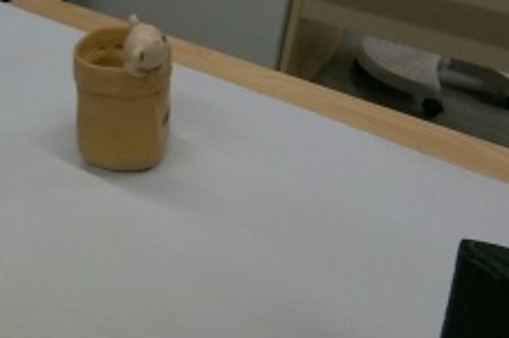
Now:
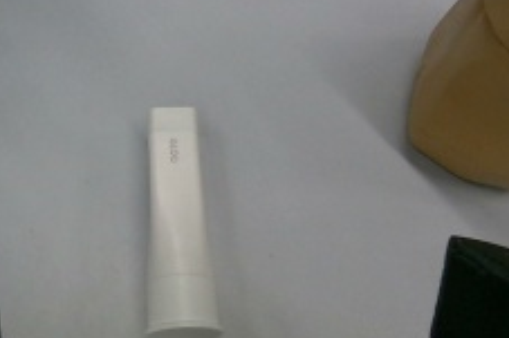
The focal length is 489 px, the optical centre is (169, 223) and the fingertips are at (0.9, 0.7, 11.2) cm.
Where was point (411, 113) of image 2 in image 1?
[80, 146]
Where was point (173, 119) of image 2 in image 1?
out of view
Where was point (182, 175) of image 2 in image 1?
out of view
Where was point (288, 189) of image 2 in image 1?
[16, 198]
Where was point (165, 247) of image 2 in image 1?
out of view
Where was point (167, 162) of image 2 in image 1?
out of view
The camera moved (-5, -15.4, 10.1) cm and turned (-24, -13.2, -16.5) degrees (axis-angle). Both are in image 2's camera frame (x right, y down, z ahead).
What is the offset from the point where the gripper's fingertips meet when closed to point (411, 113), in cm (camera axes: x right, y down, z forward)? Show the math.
Same point in image 1: (80, 146)
Lens distortion: small
Without the rotation = (80, 146) rotated by (24, 13.2, 16.5) degrees = (251, -100)
Shift in y = -100 - 113 = -213 px
Pixels from centre = -100 - 223 = -323 px
Depth = (focal length · move down - pixels from centre · move ahead) / shift = (489 · (-15.4) - (-323) · 10.1) / (-213) = (-7530.6 - (-3262.3)) / (-213) = -4268.3 / (-213) = 20.0 cm
Right of the camera = (x - centre x) · depth / focal length = (411 - 169) · 20.0 / 489 = 9.9 cm
Down from the camera = (y - centre y) · depth / focal length = (113 - 223) · 20.0 / 489 = -4.5 cm
Offset = (right, down, depth) - fingertips = (9.9, -4.5, 20.0) - (0.9, 0.7, 11.2) = (9.0, -5.2, 8.8) cm
Between the fingers? no
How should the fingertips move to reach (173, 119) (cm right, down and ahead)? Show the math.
Same point in image 1: out of view, so can't triangulate
Estimated depth ≈ 18.8 cm
Right of the camera = (x - centre x) · depth / focal length = (173 - 169) · 18.8 / 489 = 0.2 cm
Down from the camera = (y - centre y) · depth / focal length = (119 - 223) · 18.8 / 489 = -4.0 cm
Offset = (right, down, depth) - fingertips = (0.2, -4.0, 18.8) - (0.9, 0.7, 11.2) = (-0.7, -4.7, 7.6) cm
Between the fingers? no
